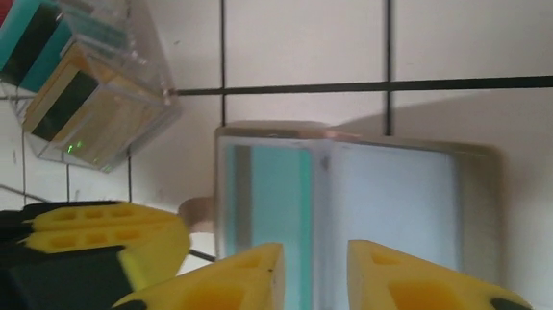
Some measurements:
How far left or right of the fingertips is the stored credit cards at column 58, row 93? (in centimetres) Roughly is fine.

15 centimetres to the left.

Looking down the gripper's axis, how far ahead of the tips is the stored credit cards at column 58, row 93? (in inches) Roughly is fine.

About 6 inches.

